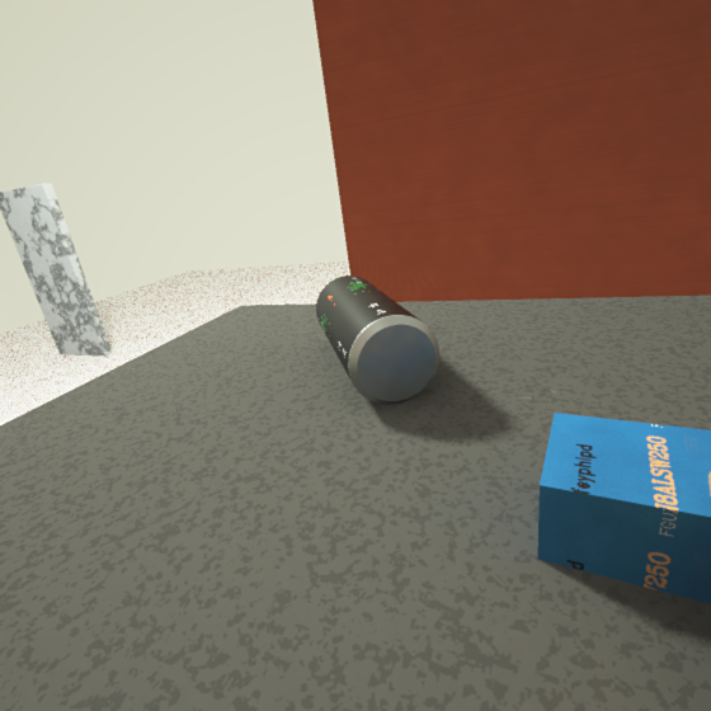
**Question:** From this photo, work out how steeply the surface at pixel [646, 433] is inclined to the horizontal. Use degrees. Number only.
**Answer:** 0

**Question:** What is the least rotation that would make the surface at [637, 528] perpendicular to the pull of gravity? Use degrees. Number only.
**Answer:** 90

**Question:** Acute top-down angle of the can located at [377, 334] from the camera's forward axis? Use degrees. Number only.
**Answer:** 10

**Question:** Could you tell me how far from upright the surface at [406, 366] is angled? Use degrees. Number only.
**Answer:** 0

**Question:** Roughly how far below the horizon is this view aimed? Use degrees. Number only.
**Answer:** 22

